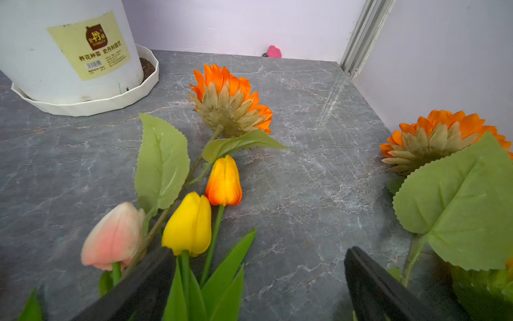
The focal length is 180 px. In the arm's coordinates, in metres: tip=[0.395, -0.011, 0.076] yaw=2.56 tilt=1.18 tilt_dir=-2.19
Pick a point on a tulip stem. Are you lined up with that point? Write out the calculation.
Tulip stem: at (205, 273)
Where the gripper would land if lowered vertically: (250, 279)
Offset right in the image ≈ -0.034 m
Offset up in the image ≈ 0.000 m
Image right, in the arm's axes = (cos(yaw), sin(yaw)) = (cos(2.56), sin(2.56)) = (-0.836, 0.549)
Image up, in the arm's axes = (-sin(yaw), cos(yaw)) = (-0.549, -0.836)
Move = offset right * image right + offset up * image up = -0.034 * (-0.836, 0.549) + 0.000 * (-0.549, -0.836) = (0.028, -0.019) m
Goal = tip + move = (0.395, -0.011) + (0.028, -0.019) = (0.423, -0.030) m
Length of the move = sqrt(0.028^2 + (-0.019)^2) = 0.034 m
Lined up (within 0.02 m)? 0.034 >= 0.02, so no
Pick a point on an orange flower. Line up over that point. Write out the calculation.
Orange flower: at (227, 104)
Where the gripper would land if lowered vertically: (250, 279)
Offset right in the image ≈ -0.032 m
Offset up in the image ≈ 0.129 m
Image right, in the arm's axes = (cos(yaw), sin(yaw)) = (cos(2.56), sin(2.56)) = (-0.836, 0.549)
Image up, in the arm's axes = (-sin(yaw), cos(yaw)) = (-0.549, -0.836)
Move = offset right * image right + offset up * image up = -0.032 * (-0.836, 0.549) + 0.129 * (-0.549, -0.836) = (-0.044, -0.125) m
Goal = tip + move = (0.395, -0.011) + (-0.044, -0.125) = (0.351, -0.136) m
Length of the move = sqrt((-0.044)^2 + (-0.125)^2) = 0.133 m
Lined up to begin with (within 0.02 m)? 0.133 >= 0.02, so no
